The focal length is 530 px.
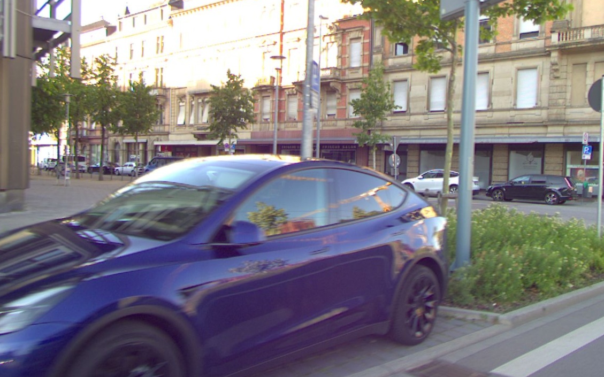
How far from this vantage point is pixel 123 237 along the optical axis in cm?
319

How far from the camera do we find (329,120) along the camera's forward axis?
40842 mm

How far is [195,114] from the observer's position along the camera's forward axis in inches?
1964

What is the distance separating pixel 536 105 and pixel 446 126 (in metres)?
5.58

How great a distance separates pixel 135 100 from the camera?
110 feet

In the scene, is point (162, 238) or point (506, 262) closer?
point (162, 238)

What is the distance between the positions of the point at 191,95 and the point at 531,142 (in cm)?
3220

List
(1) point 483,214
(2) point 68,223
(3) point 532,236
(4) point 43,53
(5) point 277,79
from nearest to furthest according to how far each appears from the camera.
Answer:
(2) point 68,223, (3) point 532,236, (1) point 483,214, (4) point 43,53, (5) point 277,79

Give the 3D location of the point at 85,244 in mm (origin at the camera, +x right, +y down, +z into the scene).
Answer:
(-1298, 324, 3153)

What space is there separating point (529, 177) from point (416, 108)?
10813 mm

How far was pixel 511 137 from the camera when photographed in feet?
99.6

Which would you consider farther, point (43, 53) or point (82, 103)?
point (82, 103)

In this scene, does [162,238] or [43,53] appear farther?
[43,53]

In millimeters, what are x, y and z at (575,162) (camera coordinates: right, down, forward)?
(15145, -1420, 29911)

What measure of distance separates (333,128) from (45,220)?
36996 millimetres

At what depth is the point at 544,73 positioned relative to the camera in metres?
31.0

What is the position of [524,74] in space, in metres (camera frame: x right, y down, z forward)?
(13.21, -6.57, 31.90)

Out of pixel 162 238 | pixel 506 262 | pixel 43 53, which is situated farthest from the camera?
pixel 43 53

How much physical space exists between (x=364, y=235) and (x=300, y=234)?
0.70 m

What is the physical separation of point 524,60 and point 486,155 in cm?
576

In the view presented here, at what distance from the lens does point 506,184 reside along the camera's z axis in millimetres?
28118

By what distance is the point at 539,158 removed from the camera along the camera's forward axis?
102 feet

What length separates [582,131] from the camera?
97.7 ft
